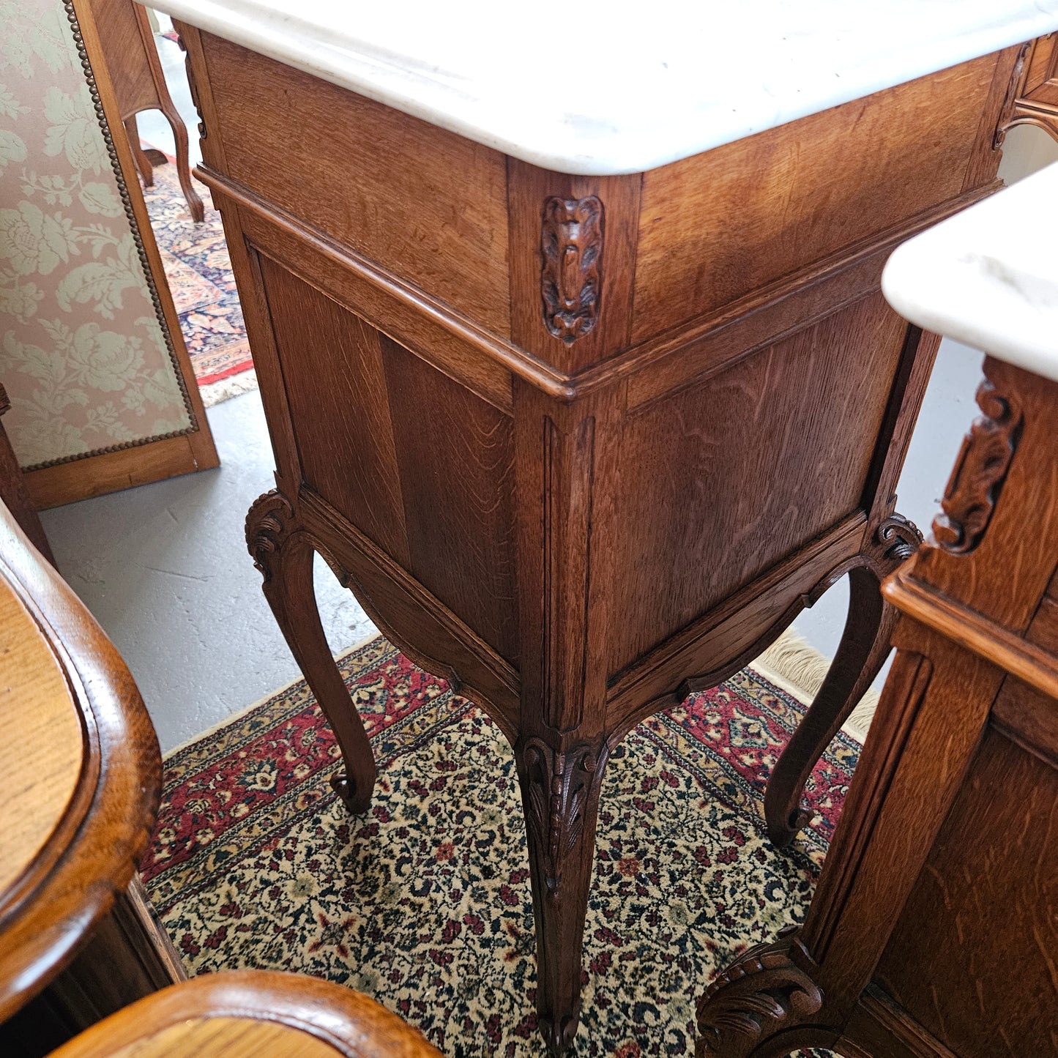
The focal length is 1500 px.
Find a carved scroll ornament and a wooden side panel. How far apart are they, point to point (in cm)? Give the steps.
Carved scroll ornament: at (977, 472), depth ≈ 89.2 cm
Wooden side panel: at (400, 453), depth ≈ 125.1 cm
Gap in the image plane ≈ 37.6 cm
Depth gap = 125.1 − 89.2 = 35.9 cm
Total distance = √(gap in the image plane² + depth gap²) = √(37.6² + 35.9²) = 52.0 cm
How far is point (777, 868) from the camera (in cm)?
172.9
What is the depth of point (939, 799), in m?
1.012
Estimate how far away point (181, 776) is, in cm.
186.6
